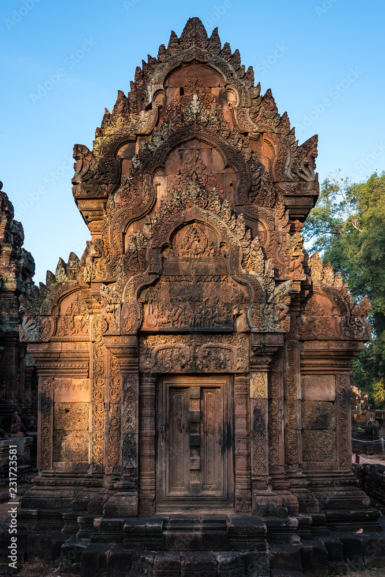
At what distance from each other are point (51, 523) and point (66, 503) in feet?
1.19

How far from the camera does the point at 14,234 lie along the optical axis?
19969 mm

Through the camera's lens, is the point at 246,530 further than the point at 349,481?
No

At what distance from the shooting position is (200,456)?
25.4 ft

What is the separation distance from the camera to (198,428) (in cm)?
779

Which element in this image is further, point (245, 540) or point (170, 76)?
point (170, 76)

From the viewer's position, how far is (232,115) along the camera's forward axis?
8.80 m

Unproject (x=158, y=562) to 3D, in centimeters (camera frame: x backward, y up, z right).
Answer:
(-646, -349, -43)

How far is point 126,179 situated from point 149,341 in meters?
2.69

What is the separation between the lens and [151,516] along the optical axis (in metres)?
7.33

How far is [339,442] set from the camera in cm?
846

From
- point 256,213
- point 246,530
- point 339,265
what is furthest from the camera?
point 339,265

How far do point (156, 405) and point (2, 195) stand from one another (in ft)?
49.8

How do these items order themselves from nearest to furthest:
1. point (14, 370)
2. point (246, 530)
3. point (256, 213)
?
point (246, 530), point (256, 213), point (14, 370)

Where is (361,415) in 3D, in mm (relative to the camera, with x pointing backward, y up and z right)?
(-24062, -6028, 7983)

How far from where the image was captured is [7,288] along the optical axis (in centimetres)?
1848

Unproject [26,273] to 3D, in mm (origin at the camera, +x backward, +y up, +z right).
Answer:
(-21203, 614, -6938)

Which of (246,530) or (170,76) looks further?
(170,76)

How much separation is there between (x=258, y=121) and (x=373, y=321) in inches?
948

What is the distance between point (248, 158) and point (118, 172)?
2.21m

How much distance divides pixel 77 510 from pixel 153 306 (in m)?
3.38

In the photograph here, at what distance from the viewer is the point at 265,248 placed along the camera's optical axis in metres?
8.20

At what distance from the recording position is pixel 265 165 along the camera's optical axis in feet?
28.8
